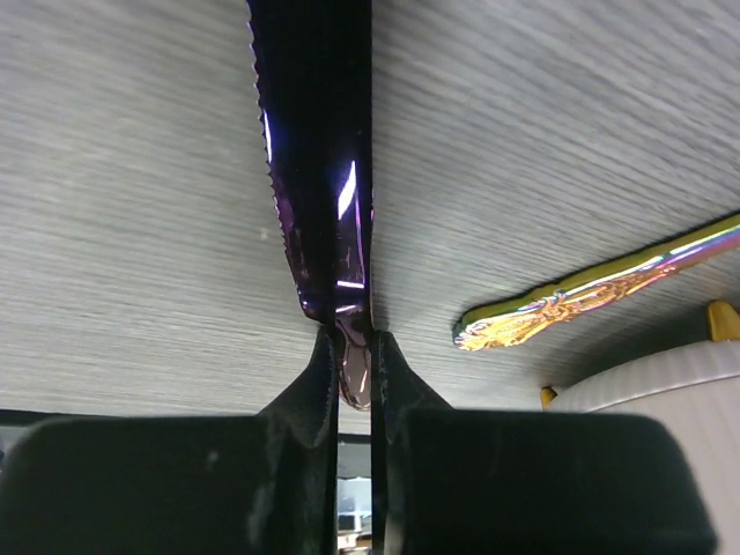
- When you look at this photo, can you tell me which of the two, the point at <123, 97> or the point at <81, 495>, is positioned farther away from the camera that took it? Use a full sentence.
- Between the point at <123, 97> and the point at <81, 495>, the more distant from the lens is the point at <123, 97>.
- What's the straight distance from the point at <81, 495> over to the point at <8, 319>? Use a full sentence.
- The distance of the point at <81, 495> from the point at <8, 319> is about 133 mm.
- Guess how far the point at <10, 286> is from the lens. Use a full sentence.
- Looking through the camera, the point at <10, 286> is about 114 mm away.
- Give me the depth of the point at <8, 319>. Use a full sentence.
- The range from the camera to the point at <8, 319> is 131 mm.
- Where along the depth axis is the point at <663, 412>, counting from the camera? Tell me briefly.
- The point at <663, 412> is at a depth of 133 mm.
